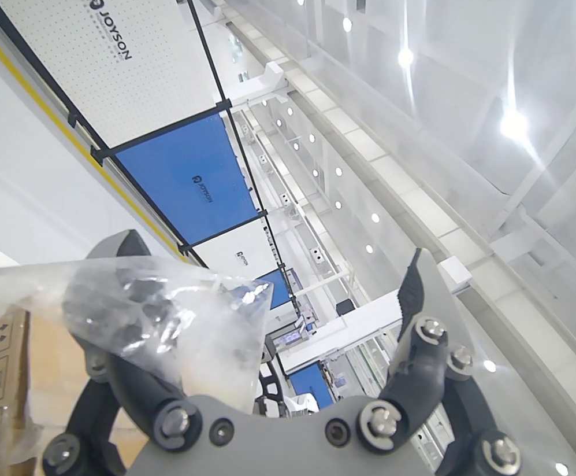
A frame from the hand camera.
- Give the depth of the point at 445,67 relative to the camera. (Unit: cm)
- Roughly 727.1 centimeters
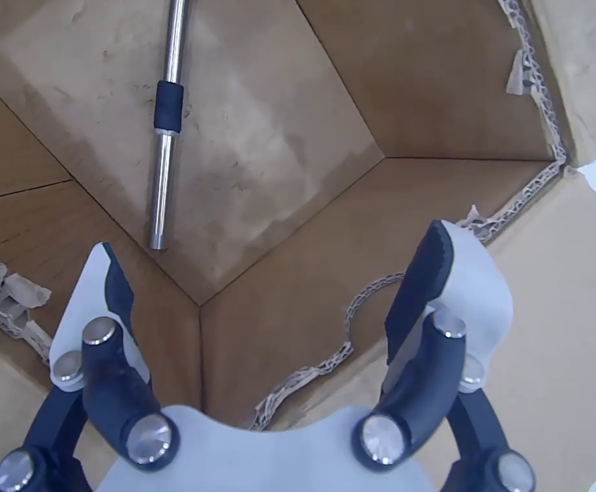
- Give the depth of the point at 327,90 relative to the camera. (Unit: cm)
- Roughly 26.2 centimeters
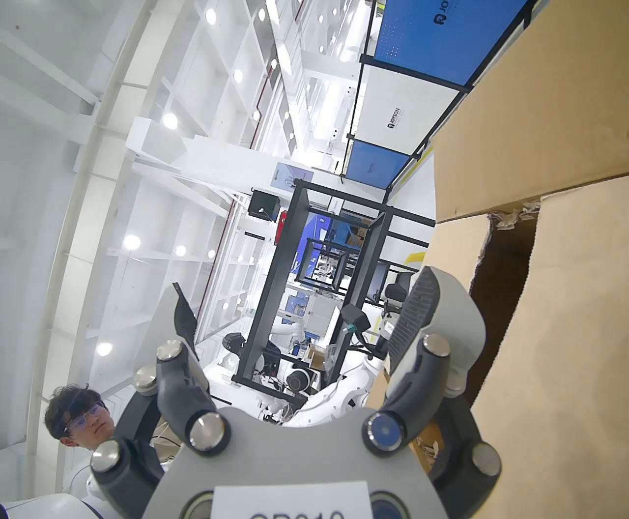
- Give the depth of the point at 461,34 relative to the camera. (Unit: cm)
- Roughly 165.8 centimeters
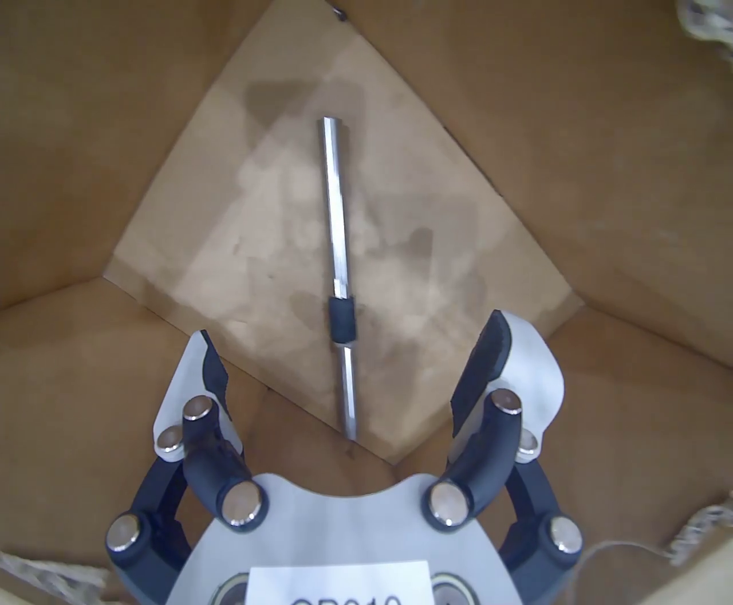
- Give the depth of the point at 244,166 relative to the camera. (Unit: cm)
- Roughly 17.0 centimeters
